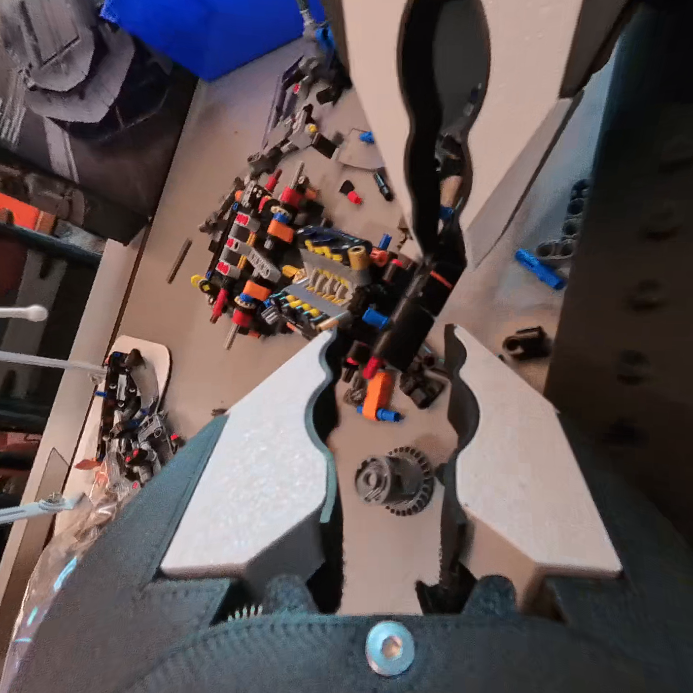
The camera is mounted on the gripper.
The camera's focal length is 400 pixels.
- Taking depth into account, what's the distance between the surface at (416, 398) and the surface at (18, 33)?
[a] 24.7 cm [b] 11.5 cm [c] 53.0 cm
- c
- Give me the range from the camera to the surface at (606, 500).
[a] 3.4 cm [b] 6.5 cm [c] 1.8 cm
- b
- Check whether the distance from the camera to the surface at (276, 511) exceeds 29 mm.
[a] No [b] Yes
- b
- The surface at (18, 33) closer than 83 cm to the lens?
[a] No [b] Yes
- b
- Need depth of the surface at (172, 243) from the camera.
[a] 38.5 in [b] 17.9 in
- b
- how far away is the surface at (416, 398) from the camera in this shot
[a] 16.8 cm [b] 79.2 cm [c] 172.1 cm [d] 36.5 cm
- a
